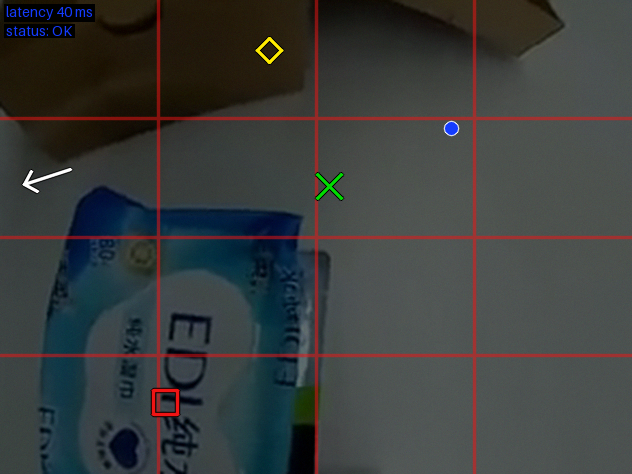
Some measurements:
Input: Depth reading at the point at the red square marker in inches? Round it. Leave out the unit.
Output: 6
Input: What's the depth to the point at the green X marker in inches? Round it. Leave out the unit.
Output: 9
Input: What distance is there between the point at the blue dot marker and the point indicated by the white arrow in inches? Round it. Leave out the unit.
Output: 10
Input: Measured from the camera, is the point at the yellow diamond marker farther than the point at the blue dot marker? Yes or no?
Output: No
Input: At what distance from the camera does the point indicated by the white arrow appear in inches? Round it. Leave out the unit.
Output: 9
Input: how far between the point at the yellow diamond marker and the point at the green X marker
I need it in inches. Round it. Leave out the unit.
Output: 3
